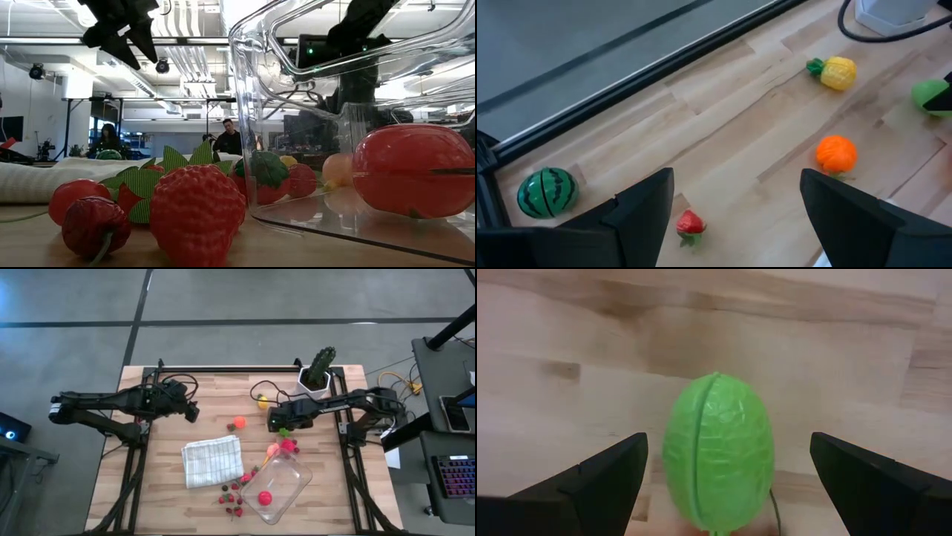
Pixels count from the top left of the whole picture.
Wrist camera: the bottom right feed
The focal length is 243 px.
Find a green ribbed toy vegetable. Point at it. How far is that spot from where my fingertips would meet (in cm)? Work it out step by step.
Where the fingertips would meet: at (736, 442), depth ≈ 10.9 cm
Green ribbed toy vegetable: at (718, 451), depth ≈ 9.4 cm
Forward = object depth - fingertip depth = 9.4 - 10.9 = -1.5 cm
Right of the fingertips ≈ -0.9 cm
Down from the fingertips ≈ 0.1 cm
Distance = √(forward² + right² + down²) = √((-1.5)² + (-0.9)² + 0.1²) = 1.8 cm
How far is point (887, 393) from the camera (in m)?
0.129
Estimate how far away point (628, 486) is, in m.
0.085
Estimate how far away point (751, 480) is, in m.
0.098
